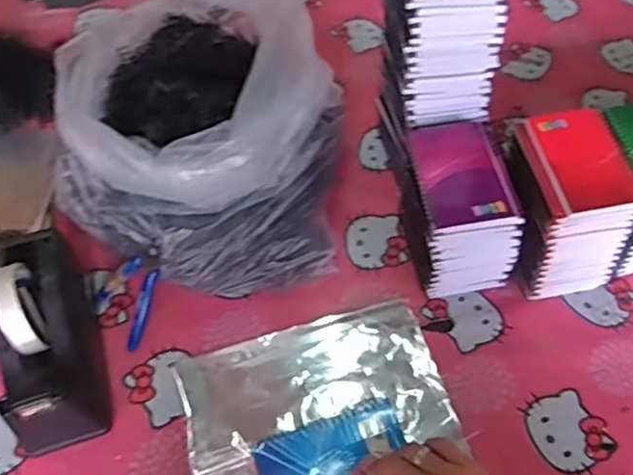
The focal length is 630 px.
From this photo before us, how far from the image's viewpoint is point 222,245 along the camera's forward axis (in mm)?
684

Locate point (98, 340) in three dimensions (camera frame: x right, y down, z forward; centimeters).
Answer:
(-22.6, 11.1, 69.2)

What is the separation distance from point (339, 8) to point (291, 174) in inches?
19.26

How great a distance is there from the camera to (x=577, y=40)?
0.99 m

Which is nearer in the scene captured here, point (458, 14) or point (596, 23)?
point (458, 14)

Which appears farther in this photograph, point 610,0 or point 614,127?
point 610,0

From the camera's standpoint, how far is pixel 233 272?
2.279 feet

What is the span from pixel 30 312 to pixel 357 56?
60.0cm

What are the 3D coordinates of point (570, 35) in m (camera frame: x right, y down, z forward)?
(0.411, -0.324, 0.985)

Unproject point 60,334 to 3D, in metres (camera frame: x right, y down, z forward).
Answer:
(-0.243, 0.095, 0.636)

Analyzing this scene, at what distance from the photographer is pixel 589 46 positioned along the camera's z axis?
0.97 m

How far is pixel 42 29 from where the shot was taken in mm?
1061

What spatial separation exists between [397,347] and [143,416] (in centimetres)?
26.9

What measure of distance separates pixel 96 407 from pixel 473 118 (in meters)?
0.49

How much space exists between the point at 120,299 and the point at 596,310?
54.2 cm

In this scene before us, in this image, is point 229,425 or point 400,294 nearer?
point 229,425

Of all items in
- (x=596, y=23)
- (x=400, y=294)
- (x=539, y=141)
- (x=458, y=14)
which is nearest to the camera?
(x=458, y=14)

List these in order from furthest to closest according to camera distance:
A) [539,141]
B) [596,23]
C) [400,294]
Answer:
[596,23], [400,294], [539,141]

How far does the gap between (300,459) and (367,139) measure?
46.2 cm

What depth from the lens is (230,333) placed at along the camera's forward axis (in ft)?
2.33

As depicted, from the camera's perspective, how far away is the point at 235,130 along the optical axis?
0.61m

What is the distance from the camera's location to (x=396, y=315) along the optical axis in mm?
690

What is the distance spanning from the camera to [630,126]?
63.9 cm
